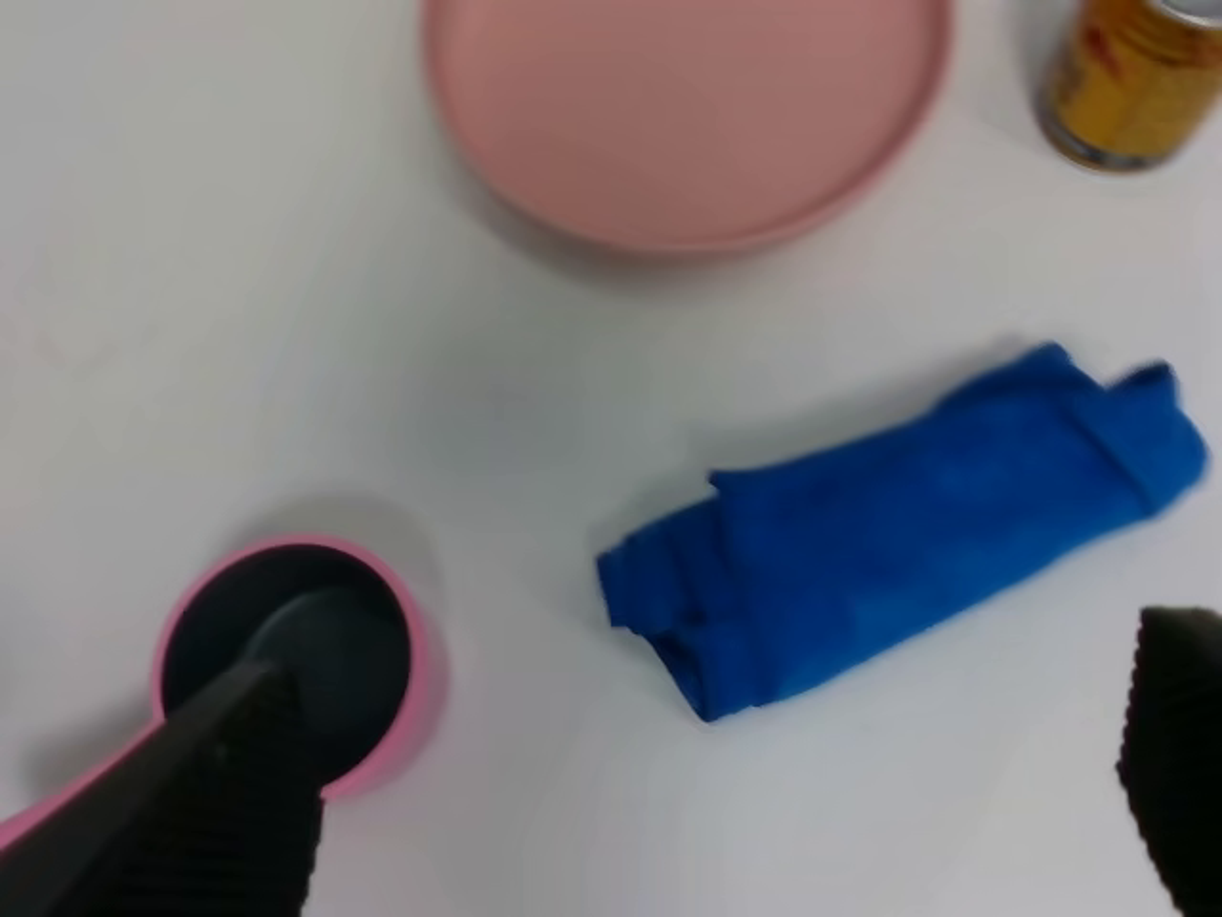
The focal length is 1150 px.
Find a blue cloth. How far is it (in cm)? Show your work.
Location: (898, 545)
Opposite edges: (641, 635), (1176, 392)
Size in the image = √((1176 − 641)² + (635 − 392)²) = 588 px
Real size ≈ 18.9 cm
Distance from the camera = focal length × real size ÷ size in the image = 1150 × 18.9 ÷ 588 = 37.0 cm
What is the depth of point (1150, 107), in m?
0.43
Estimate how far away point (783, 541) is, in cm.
36.9
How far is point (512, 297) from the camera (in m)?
0.47
